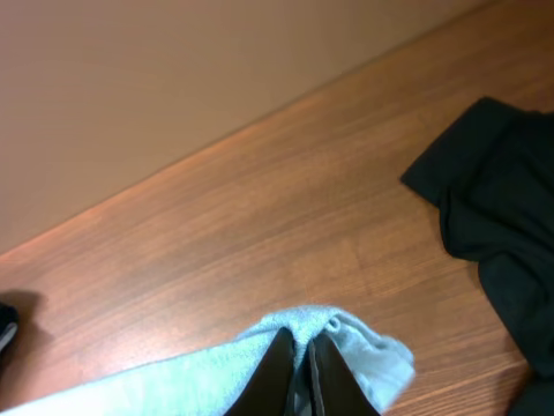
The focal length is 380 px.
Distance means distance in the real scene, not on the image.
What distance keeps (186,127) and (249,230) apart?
21.6cm

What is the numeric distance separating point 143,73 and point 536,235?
0.564 m

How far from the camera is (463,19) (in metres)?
0.620

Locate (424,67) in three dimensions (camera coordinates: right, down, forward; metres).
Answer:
(0.247, -0.234, 0.607)

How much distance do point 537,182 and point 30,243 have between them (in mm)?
903

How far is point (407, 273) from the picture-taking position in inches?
18.92

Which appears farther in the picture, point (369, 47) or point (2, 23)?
point (369, 47)

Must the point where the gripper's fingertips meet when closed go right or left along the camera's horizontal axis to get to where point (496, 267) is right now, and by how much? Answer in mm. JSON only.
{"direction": "right", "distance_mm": 253}

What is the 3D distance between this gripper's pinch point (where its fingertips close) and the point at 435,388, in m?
0.404

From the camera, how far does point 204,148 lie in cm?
71.5

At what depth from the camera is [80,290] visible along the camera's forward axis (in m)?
0.685

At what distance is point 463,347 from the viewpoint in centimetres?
42.1

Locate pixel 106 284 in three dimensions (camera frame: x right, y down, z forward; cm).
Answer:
(-29.3, 13.3, 66.7)

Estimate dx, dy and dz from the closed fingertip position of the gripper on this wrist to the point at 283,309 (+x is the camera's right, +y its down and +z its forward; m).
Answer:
(0.004, 0.107, 0.431)

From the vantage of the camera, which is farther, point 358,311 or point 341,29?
point 341,29

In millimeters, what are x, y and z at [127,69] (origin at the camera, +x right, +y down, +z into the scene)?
(-209, -195, 540)

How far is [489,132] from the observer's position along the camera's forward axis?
1.670 feet

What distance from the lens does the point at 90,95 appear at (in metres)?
0.559

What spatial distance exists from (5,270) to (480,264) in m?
0.866

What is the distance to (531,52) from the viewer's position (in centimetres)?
54.6

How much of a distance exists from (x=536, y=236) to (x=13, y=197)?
81.7 cm

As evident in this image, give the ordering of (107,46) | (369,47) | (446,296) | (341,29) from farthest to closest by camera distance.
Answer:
1. (369,47)
2. (341,29)
3. (107,46)
4. (446,296)

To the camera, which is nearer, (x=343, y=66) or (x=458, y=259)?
(x=458, y=259)

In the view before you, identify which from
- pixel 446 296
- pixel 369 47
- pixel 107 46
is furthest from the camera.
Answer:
pixel 369 47

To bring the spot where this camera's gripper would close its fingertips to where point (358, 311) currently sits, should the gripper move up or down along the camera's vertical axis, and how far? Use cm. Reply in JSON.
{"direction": "down", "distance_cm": 10.1}

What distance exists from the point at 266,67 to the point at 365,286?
0.369 metres

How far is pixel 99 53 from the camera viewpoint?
1.670 feet
